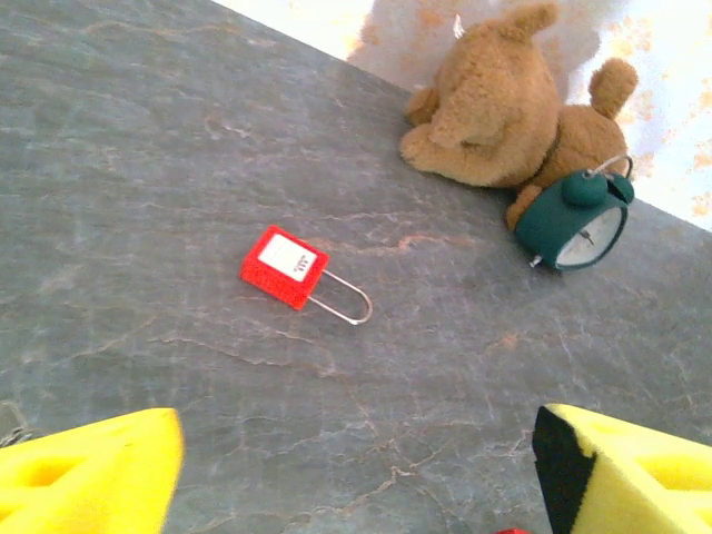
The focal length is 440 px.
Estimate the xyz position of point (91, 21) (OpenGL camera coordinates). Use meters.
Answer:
(-0.226, 0.215, -0.379)

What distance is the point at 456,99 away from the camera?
1.250 ft

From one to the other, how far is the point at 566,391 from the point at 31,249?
36.8 cm

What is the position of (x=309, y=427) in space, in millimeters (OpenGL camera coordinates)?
(-22, -87, -237)

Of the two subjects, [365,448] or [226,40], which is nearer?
[365,448]

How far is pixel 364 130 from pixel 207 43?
0.177m

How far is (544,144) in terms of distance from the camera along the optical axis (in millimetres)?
417

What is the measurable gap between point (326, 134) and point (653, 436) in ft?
1.257

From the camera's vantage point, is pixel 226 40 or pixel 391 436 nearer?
pixel 391 436

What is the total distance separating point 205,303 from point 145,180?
103 millimetres

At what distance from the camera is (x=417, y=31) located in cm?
50.0

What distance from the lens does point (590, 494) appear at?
2.76 inches

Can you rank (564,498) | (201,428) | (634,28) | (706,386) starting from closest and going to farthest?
(564,498) < (201,428) < (706,386) < (634,28)

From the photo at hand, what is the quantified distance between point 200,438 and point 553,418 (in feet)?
0.587

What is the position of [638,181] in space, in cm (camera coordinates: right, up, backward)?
(41.6, 12.5, -62.7)

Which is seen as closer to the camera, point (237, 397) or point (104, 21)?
point (237, 397)

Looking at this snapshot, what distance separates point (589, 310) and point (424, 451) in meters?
0.249

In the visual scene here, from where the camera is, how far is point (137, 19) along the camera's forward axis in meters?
0.407

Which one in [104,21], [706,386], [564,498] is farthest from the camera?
[706,386]

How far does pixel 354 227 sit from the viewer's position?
35.0cm

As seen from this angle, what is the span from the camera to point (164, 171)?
307mm

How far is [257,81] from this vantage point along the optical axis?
42.4 cm

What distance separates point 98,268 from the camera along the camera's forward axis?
0.800 feet
